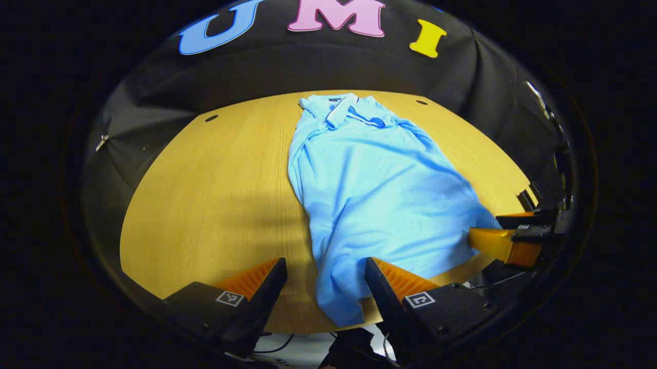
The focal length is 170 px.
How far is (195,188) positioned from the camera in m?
0.206

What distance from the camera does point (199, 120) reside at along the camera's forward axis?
0.433 metres

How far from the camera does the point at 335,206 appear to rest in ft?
0.604

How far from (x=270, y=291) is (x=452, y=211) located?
229 mm

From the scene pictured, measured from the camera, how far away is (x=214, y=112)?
1.519ft

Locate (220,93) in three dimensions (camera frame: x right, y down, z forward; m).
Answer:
(-0.408, -0.417, 0.427)

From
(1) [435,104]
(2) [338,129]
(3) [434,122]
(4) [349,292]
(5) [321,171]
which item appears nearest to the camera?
(4) [349,292]

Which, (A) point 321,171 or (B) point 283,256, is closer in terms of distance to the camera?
(B) point 283,256

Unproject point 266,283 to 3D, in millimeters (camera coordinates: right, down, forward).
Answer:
(-42, 74, 90)

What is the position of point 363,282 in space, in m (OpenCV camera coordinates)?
(0.032, 0.095, 0.122)

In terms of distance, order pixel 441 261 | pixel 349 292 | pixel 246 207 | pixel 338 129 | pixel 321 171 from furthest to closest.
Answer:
pixel 338 129 → pixel 321 171 → pixel 246 207 → pixel 441 261 → pixel 349 292

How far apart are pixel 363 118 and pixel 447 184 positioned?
23.7 centimetres

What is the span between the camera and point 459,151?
0.924 feet

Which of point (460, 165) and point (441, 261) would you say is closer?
point (441, 261)

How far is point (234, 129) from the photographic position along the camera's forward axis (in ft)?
1.098

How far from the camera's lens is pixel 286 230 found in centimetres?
16.8

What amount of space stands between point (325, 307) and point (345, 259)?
5.6 centimetres

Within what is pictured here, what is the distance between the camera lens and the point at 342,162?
239 millimetres

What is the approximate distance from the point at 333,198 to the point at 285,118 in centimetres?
28.8

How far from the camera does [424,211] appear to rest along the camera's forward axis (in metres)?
0.177

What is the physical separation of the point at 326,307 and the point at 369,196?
0.469 feet

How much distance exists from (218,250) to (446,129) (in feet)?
1.908

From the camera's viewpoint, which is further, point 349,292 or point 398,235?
point 398,235
